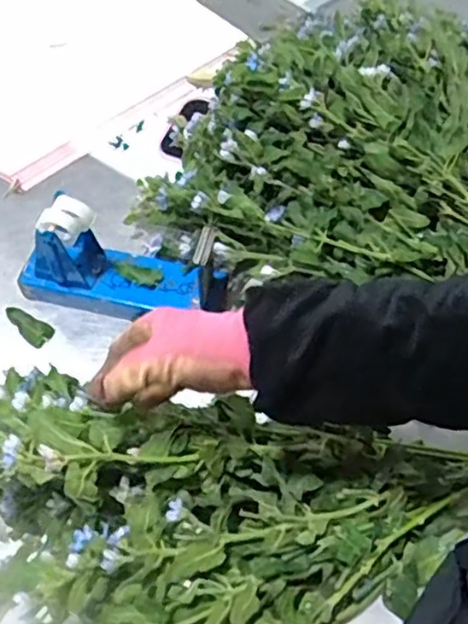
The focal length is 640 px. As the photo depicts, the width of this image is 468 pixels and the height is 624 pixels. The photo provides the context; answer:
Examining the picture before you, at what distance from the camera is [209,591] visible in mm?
484

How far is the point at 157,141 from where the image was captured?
75.0 centimetres

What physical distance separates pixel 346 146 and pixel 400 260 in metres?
0.139

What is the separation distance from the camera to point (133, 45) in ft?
2.670

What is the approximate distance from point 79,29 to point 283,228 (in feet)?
1.433

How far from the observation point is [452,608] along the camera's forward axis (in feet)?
1.405

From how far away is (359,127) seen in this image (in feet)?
2.143

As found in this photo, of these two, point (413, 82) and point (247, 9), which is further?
point (247, 9)

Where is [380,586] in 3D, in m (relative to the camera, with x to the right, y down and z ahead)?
(0.113, 0.210, 0.517)

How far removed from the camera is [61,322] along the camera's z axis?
0.645m

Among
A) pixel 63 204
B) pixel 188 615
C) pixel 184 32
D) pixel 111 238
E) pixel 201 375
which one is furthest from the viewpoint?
pixel 184 32

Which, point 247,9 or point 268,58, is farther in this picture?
point 247,9

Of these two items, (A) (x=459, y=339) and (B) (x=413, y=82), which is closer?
(A) (x=459, y=339)

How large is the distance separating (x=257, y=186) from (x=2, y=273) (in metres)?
0.275

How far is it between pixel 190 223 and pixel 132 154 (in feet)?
0.503

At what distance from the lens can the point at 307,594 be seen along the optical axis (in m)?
0.511

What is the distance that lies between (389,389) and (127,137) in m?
0.490

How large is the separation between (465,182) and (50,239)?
1.319 feet

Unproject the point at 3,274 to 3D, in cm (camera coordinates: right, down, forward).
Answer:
(-23.4, -3.9, 66.4)

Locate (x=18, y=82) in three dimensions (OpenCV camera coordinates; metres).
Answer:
(-0.269, -0.286, 0.786)

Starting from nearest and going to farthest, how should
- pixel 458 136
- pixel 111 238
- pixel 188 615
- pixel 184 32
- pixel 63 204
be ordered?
pixel 188 615
pixel 63 204
pixel 458 136
pixel 111 238
pixel 184 32

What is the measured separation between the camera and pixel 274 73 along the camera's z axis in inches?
26.41

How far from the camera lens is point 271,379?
403 mm
